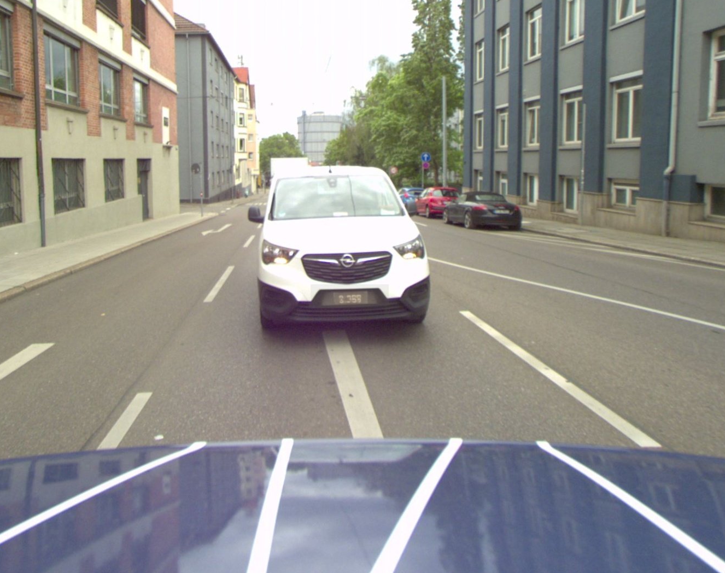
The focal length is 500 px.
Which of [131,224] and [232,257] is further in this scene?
[131,224]

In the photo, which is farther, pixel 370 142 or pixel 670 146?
pixel 370 142

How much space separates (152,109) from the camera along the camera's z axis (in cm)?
2124

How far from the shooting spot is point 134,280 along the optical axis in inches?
357

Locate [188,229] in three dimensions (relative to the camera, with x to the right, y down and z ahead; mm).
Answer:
(-7206, -2250, 19533)

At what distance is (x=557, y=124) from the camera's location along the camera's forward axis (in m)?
19.9

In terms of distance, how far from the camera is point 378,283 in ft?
15.6

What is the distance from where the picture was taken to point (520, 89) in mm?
22294

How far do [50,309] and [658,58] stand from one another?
1627 cm

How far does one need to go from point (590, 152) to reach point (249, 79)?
63424 millimetres

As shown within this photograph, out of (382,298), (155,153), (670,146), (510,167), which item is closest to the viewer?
(382,298)

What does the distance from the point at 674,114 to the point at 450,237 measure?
22.1ft

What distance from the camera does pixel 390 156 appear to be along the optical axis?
47072 millimetres

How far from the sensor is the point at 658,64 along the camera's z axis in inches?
566

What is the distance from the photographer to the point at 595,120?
57.2 ft

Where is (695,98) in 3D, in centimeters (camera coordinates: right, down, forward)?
(842, -491, 1354)

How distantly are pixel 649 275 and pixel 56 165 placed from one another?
14.3 meters

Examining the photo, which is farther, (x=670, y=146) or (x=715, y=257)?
(x=670, y=146)

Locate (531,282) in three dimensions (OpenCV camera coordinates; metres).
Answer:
(2.70, -0.13, 8.89)

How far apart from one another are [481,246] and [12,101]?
12.3 metres

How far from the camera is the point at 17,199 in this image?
10.7m

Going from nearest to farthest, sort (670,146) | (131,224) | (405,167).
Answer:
1. (670,146)
2. (131,224)
3. (405,167)

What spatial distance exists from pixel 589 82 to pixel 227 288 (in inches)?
603
